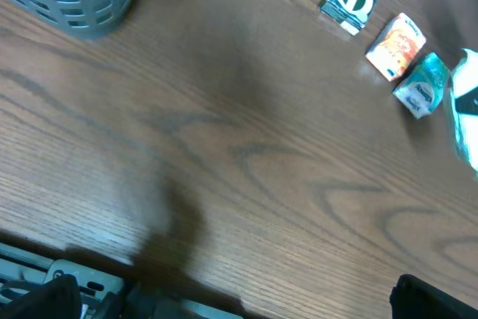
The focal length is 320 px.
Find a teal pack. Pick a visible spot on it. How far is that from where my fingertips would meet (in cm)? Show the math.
Where the fingertips would meet: at (229, 294), depth ≈ 9.5 cm
Teal pack: at (420, 90), depth ≈ 42.3 cm
Ahead = object depth - fingertip depth = 42.3 - 9.5 = 32.8 cm
Right of the fingertips ≈ 24.9 cm
Down from the fingertips ≈ -15.3 cm
Straight-line distance = √(ahead² + right² + down²) = √(32.8² + 24.9² + (-15.3)²) = 43.9 cm
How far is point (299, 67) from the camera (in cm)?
41.2
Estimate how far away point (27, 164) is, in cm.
31.9
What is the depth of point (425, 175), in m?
0.449
